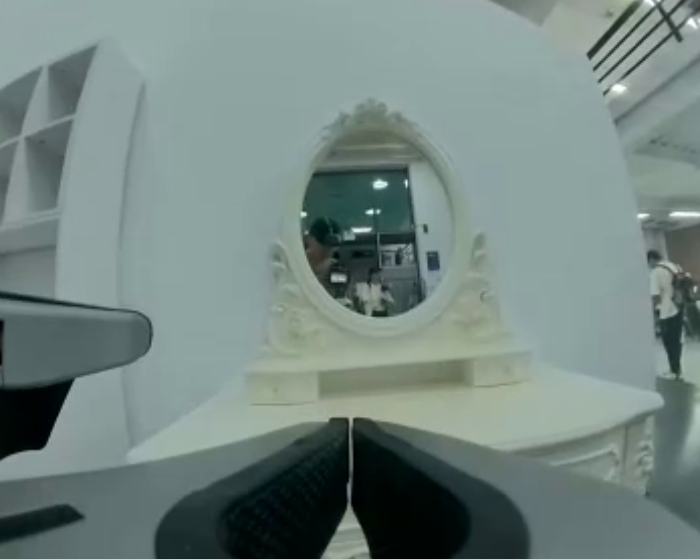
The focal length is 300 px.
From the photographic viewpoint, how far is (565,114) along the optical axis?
933 mm

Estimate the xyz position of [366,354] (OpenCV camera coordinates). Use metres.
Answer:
(0.042, 0.197, 0.788)

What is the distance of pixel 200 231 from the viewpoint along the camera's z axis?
34.15 inches

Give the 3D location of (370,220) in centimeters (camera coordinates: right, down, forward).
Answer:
(6.0, -17.3, 89.0)

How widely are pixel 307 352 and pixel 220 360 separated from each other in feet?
0.87

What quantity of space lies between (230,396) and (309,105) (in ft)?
2.99

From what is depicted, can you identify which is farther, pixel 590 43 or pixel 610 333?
pixel 590 43

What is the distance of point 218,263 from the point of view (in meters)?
0.86

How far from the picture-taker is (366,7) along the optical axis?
95.4 centimetres

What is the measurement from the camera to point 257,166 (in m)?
0.88

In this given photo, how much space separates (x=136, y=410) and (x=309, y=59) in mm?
1312

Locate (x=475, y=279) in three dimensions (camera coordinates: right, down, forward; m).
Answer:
(0.355, 0.001, 0.829)

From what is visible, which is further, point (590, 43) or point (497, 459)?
point (590, 43)

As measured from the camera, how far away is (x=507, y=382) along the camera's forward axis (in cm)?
68.8

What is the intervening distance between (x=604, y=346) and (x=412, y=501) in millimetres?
1141

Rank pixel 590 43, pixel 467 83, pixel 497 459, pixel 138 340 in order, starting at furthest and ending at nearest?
pixel 590 43 → pixel 467 83 → pixel 138 340 → pixel 497 459

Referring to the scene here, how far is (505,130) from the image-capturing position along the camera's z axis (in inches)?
35.75

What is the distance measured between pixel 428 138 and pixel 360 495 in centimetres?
95.4

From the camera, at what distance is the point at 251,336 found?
837 millimetres

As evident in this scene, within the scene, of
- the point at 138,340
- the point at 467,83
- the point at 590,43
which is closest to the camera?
the point at 138,340

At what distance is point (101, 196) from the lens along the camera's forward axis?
772 millimetres

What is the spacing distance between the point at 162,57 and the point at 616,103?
3745mm
